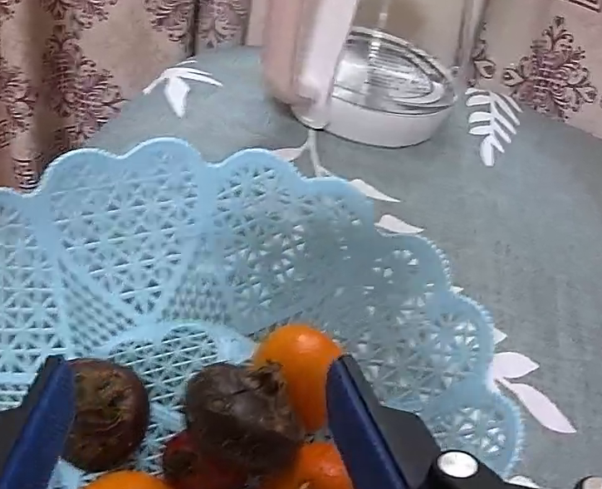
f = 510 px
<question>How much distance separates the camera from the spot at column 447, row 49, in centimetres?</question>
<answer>38.7 cm</answer>
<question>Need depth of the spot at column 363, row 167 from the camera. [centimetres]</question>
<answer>35.0 cm</answer>
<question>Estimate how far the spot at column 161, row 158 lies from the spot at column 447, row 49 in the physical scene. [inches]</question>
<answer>11.1 in</answer>
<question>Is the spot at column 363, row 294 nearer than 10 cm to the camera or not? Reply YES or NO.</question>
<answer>NO</answer>
